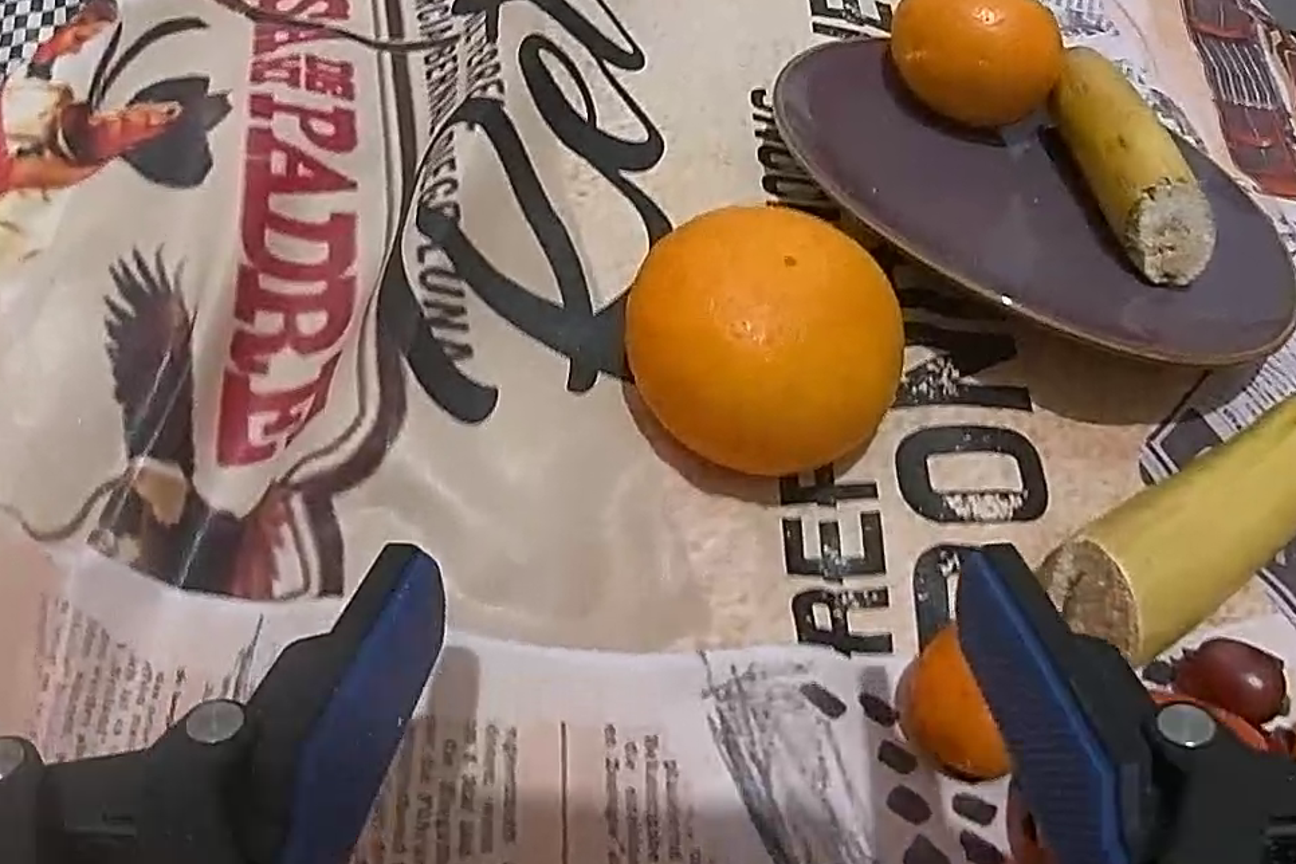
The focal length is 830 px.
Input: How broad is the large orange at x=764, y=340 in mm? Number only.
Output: 61
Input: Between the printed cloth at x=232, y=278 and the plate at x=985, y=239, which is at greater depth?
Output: plate
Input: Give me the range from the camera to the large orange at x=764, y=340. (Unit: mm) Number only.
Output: 168
